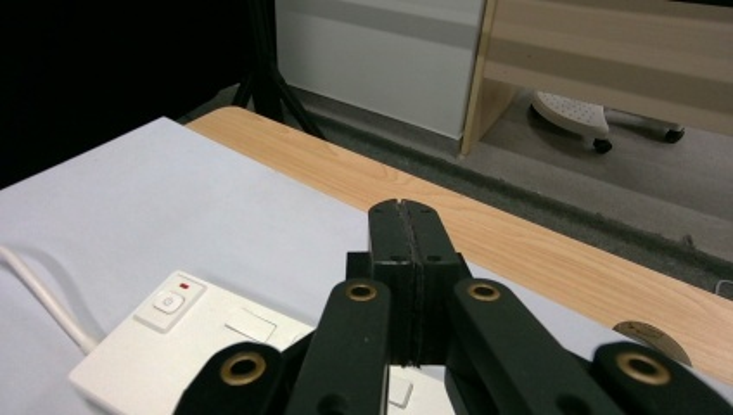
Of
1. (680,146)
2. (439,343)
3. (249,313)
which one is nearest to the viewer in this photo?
(439,343)

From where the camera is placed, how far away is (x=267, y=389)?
0.171 feet

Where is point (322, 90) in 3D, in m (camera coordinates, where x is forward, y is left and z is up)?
(1.708, 0.197, 0.529)

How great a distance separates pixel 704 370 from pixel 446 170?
122.9 centimetres

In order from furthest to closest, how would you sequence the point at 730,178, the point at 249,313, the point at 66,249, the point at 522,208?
the point at 730,178, the point at 522,208, the point at 66,249, the point at 249,313

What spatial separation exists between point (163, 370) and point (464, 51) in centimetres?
129.7

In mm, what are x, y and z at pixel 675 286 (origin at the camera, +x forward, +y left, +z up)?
(305, -253, -65)

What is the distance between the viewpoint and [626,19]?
39.68 inches

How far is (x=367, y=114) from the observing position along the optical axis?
1644 mm

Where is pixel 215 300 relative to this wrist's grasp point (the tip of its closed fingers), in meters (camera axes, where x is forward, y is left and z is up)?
(0.133, 0.107, -0.054)

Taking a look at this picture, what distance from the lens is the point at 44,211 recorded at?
35.0cm

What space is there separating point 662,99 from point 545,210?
1.476 feet

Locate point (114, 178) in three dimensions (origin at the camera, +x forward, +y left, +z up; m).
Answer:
(0.386, 0.259, 0.029)

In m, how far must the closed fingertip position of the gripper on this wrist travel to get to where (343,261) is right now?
0.194

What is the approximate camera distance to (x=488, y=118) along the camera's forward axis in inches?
61.80

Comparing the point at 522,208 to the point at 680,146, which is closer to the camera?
the point at 522,208

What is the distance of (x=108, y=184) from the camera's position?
1.246ft

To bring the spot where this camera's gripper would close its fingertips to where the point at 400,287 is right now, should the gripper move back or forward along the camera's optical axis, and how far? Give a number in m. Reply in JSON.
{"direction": "back", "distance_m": 0.034}

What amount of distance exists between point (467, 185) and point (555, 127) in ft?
2.085

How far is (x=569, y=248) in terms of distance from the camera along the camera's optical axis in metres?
0.337

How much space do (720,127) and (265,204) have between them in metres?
1.272

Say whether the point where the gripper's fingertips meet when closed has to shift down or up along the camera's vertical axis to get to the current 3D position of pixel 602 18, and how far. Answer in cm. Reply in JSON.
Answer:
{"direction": "up", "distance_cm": 53.1}

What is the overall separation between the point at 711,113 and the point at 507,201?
23.05 inches

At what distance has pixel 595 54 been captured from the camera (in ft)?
3.563

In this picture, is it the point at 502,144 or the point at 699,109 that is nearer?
the point at 699,109

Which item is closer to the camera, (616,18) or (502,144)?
(616,18)

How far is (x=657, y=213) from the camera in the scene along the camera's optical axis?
4.151ft
